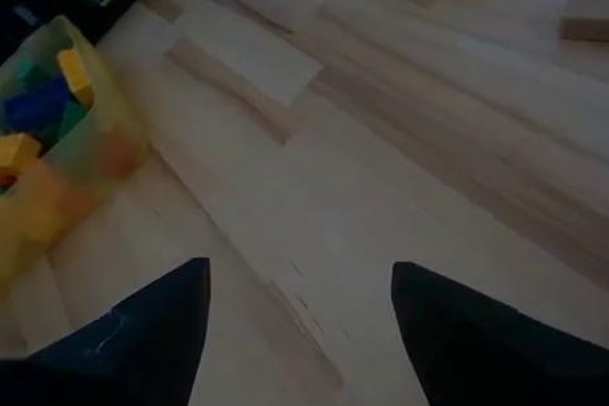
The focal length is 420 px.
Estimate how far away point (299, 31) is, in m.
0.33
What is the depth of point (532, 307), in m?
0.18
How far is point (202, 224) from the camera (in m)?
0.30
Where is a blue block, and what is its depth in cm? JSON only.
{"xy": [35, 108], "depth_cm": 37.5}
